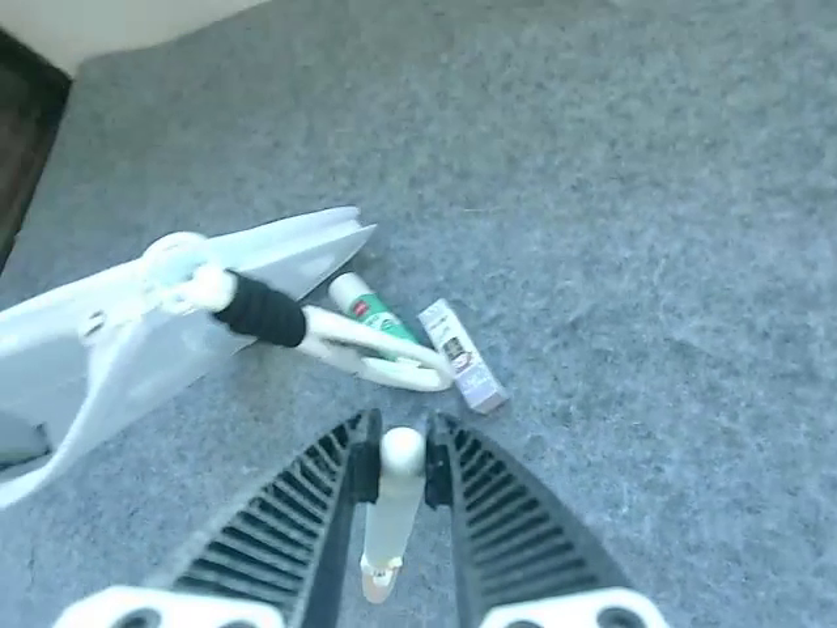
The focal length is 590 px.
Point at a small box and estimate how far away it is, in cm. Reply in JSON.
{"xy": [484, 393], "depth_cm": 27.1}
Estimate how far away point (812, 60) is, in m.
0.264
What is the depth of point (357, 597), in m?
0.280
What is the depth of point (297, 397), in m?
0.343
